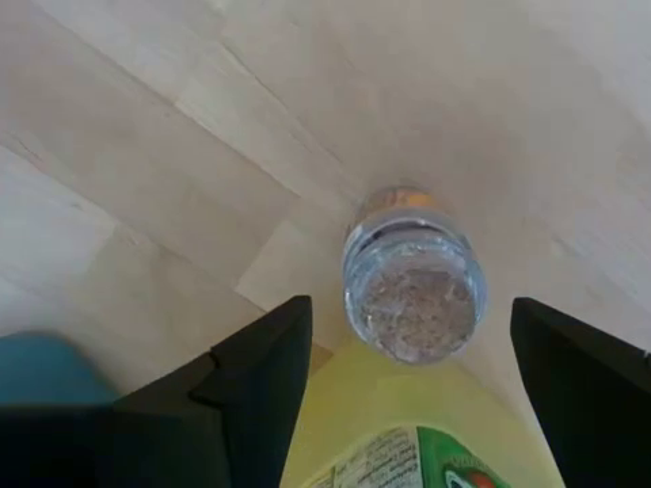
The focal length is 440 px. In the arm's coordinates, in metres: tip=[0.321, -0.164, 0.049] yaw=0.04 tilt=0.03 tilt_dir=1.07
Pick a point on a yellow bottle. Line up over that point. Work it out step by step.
Yellow bottle: at (377, 420)
Where the gripper would land: (416, 313)
Error right in the image ≈ -0.009 m
Error up in the image ≈ -0.034 m
Image right, in the arm's axes = (cos(yaw), sin(yaw)) = (cos(0.04), sin(0.04)) = (0.999, 0.040)
Image up, in the arm's axes = (-sin(yaw), cos(yaw)) = (-0.040, 0.999)
Move = error right · image right + error up · image up = -0.009 · (0.999, 0.040) + (-0.034) · (-0.040, 0.999) = (-0.008, -0.034) m
New position = tip + move = (0.321, -0.164) + (-0.008, -0.034) = (0.313, -0.198) m
Distance to move = √((-0.008)² + (-0.034)²) = 0.035 m
Lined up already (within 0.02 m)? 0.035 ≥ 0.02, so no
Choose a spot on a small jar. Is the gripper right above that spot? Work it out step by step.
Small jar: at (414, 288)
Where the gripper would land: (416, 313)
Error right in the image ≈ -0.001 m
Error up in the image ≈ 0.007 m
Image right, in the arm's axes = (cos(yaw), sin(yaw)) = (cos(0.04), sin(0.04)) = (0.999, 0.040)
Image up, in the arm's axes = (-sin(yaw), cos(yaw)) = (-0.040, 0.999)
Move = error right · image right + error up · image up = -0.001 · (0.999, 0.040) + 0.007 · (-0.040, 0.999) = (-0.001, 0.007) m
New position = tip + move = (0.321, -0.164) + (-0.001, 0.007) = (0.320, -0.157) m
Distance to move = √((-0.001)² + 0.007²) = 0.007 m
Lined up (within 0.02 m)? 0.007 < 0.02, so yes
